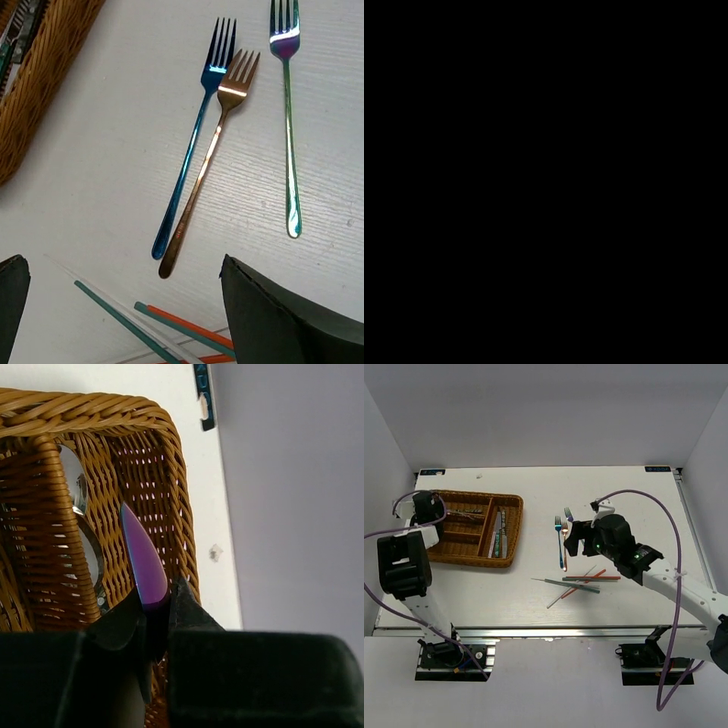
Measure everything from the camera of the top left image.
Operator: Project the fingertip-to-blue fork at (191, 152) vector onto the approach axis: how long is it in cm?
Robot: 16.8 centimeters
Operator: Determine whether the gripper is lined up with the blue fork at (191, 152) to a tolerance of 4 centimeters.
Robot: Nope
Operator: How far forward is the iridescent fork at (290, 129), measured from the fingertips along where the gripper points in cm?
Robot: 16.5 centimeters
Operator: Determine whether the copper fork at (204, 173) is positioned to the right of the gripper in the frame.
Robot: Yep
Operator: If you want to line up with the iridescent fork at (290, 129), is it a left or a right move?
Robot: Right
